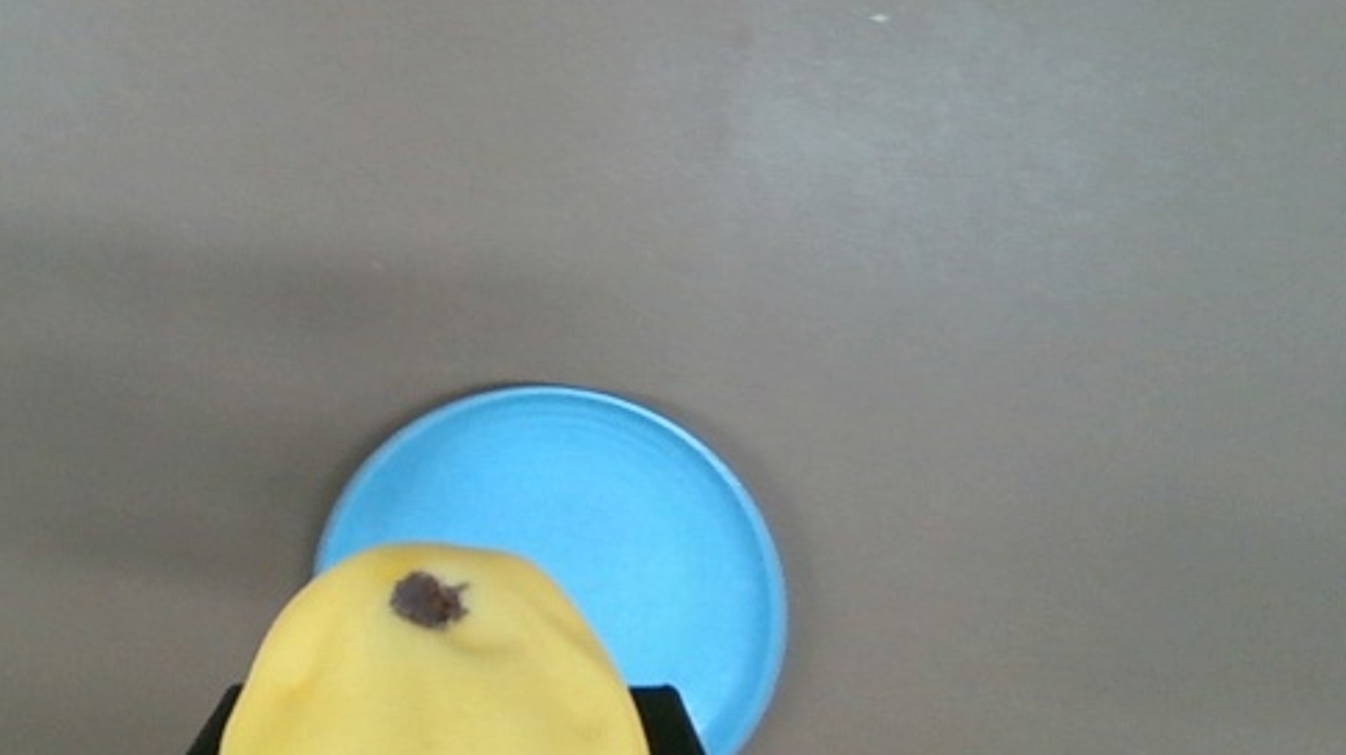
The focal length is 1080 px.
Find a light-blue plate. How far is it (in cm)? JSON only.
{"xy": [578, 478], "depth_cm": 45.9}
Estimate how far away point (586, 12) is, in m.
0.44
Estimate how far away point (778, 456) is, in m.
0.46
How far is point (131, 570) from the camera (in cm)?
48.8
